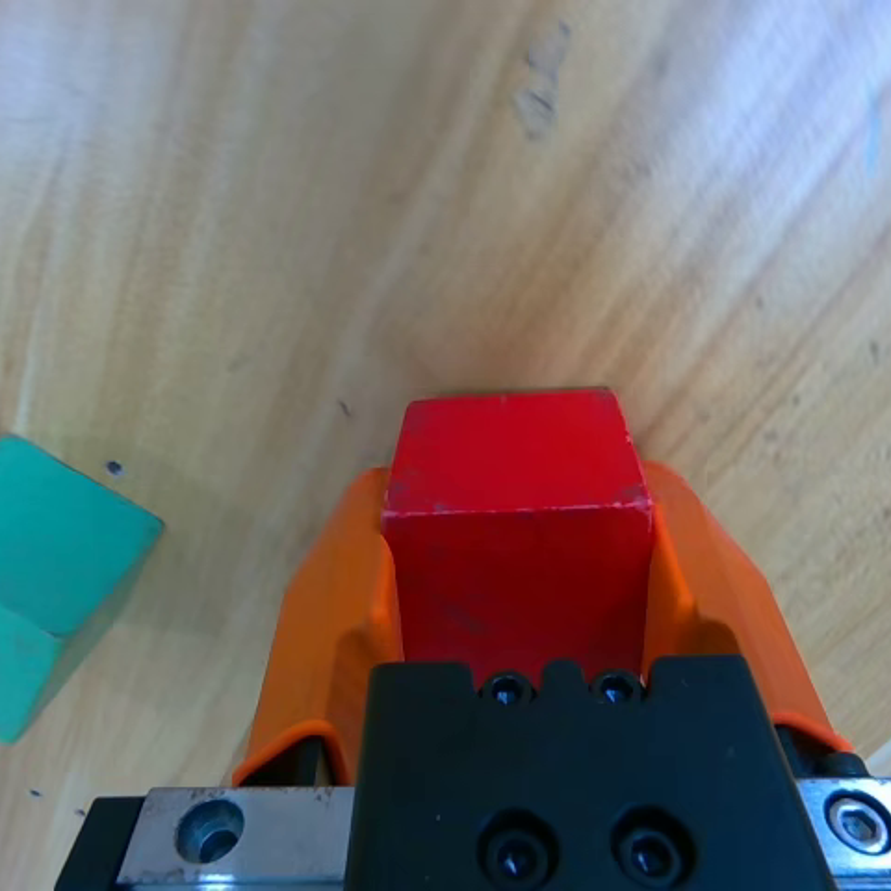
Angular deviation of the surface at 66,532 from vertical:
1 deg
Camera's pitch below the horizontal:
61 deg
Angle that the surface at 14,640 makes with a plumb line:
88 deg
